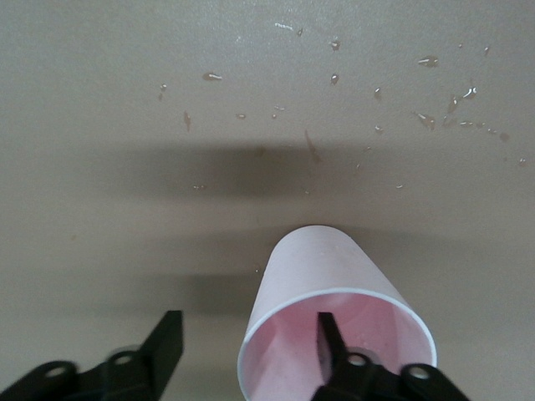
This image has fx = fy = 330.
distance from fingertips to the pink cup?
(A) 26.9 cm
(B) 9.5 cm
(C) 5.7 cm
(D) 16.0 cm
(C) 5.7 cm
